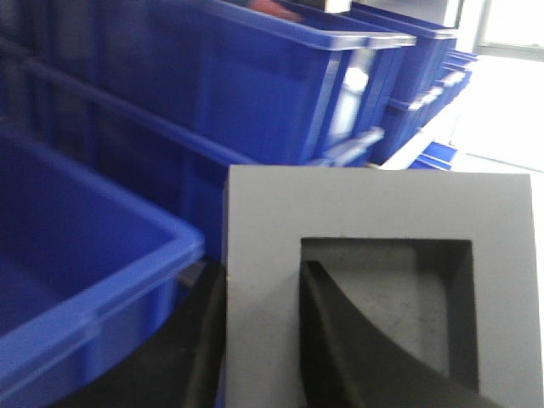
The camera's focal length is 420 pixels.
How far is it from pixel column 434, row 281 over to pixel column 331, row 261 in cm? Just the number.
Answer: 3.3
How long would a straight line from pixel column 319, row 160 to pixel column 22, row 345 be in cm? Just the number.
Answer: 37.3
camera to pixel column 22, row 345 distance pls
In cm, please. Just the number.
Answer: 21.0
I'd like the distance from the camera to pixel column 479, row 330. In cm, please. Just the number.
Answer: 11.8
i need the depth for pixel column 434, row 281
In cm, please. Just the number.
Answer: 12.8
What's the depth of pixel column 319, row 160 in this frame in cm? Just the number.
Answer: 51.1
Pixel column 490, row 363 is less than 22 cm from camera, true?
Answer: yes
